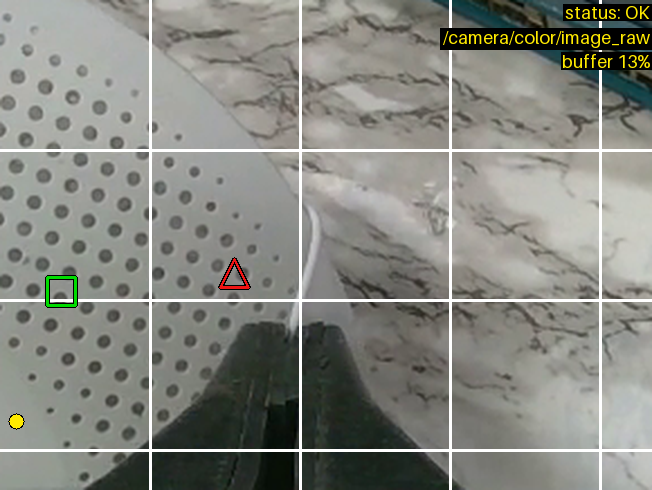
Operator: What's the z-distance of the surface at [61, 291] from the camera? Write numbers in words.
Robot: Fifteen centimetres.
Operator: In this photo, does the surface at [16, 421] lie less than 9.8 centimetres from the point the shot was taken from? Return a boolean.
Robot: False
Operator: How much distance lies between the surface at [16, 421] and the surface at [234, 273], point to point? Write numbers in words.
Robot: Four centimetres.
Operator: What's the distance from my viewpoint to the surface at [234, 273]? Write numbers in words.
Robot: Fifteen centimetres.
